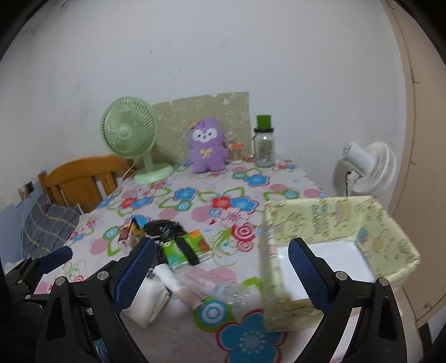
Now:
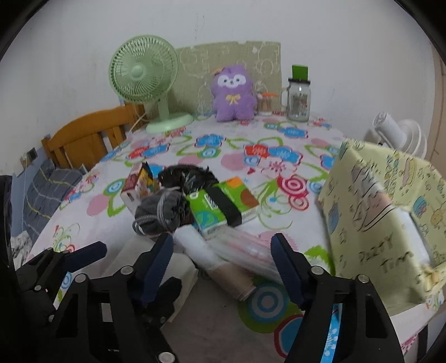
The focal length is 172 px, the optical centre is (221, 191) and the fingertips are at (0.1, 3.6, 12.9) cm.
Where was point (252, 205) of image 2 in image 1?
[206, 250]
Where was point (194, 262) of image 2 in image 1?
[166, 286]
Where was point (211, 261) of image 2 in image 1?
[176, 286]
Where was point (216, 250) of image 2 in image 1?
[179, 280]
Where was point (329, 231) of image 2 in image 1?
[262, 266]
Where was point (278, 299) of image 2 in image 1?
[220, 311]
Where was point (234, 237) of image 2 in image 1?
[191, 272]
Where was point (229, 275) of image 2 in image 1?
[186, 294]
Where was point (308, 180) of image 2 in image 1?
[257, 226]
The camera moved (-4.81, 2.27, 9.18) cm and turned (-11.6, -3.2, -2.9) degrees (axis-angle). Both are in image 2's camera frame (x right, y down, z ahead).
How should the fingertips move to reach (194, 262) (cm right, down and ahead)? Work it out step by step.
In image 1: (166, 286)
Lens distortion: too large to triangulate
Estimated depth ≈ 14.8 cm
Right of the camera ≈ -2.5 cm
Down from the camera ≈ 6.6 cm
Offset = (right, down, depth) − fingertips = (-2.5, 6.6, 14.8) − (0.1, 3.6, 12.9) = (-2.6, 3.0, 1.9) cm
Between the fingers? no
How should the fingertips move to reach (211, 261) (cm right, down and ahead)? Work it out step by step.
In image 1: (176, 286)
Lens distortion: too large to triangulate
Estimated depth ≈ 14.2 cm
Right of the camera ≈ -0.9 cm
Down from the camera ≈ 6.1 cm
Offset = (right, down, depth) − fingertips = (-0.9, 6.1, 14.2) − (0.1, 3.6, 12.9) = (-1.0, 2.5, 1.3) cm
Between the fingers? no
